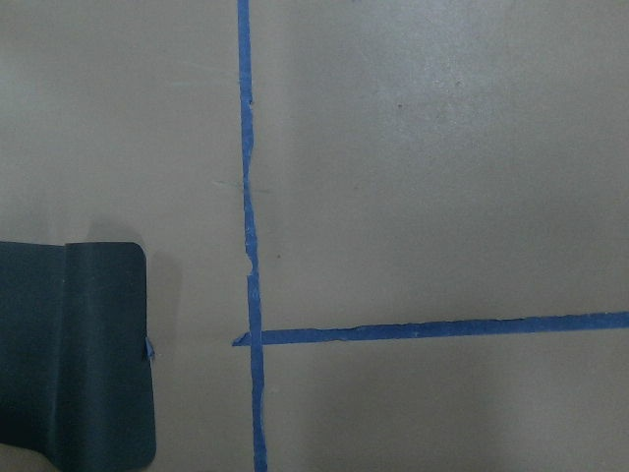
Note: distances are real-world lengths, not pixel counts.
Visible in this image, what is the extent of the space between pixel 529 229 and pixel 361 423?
0.559ft

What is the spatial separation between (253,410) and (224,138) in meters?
0.206

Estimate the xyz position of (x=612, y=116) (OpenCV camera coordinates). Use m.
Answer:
(0.192, -0.076, 0.293)

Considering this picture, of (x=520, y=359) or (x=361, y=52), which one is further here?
(x=361, y=52)

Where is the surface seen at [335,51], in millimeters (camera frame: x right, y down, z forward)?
(15, -138, 344)

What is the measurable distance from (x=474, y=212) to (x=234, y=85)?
20.8 centimetres

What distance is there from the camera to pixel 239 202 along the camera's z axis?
1.143ft

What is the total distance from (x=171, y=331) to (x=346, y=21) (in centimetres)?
27.2

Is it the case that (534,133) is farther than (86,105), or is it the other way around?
(86,105)

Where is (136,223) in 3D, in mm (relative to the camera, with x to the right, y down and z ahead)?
(-145, -9, 368)

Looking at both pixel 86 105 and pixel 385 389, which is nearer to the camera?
pixel 385 389

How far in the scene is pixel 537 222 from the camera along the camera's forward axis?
0.972ft

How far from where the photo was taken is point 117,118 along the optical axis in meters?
0.384

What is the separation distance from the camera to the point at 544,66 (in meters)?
0.306

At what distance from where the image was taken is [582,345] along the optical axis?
28.1 centimetres

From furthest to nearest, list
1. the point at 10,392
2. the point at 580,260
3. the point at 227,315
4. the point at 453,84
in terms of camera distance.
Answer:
the point at 10,392, the point at 227,315, the point at 453,84, the point at 580,260

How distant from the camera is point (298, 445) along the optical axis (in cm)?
31.6

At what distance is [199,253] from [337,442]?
0.170m

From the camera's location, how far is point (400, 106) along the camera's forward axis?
0.327m

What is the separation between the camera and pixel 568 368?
0.924 ft

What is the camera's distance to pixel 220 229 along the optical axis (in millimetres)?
350

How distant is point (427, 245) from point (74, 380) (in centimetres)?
27.7

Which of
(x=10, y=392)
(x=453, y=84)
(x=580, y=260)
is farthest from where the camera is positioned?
(x=10, y=392)
